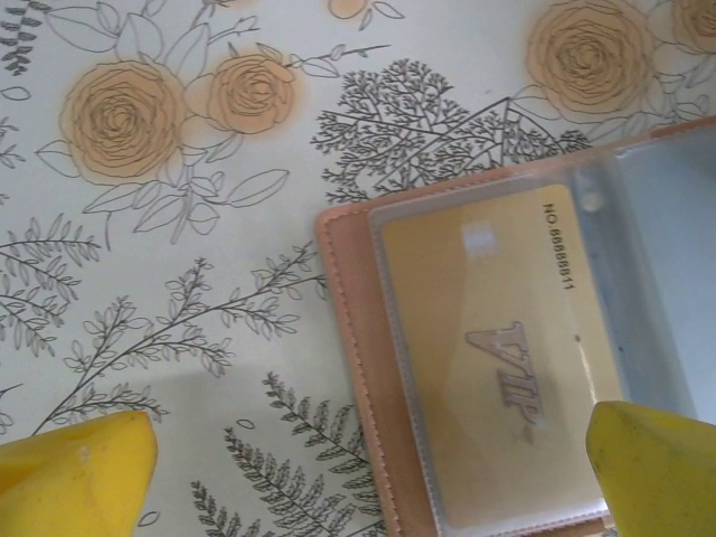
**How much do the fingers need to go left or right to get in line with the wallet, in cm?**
right by 3.9

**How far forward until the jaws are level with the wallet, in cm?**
3.6

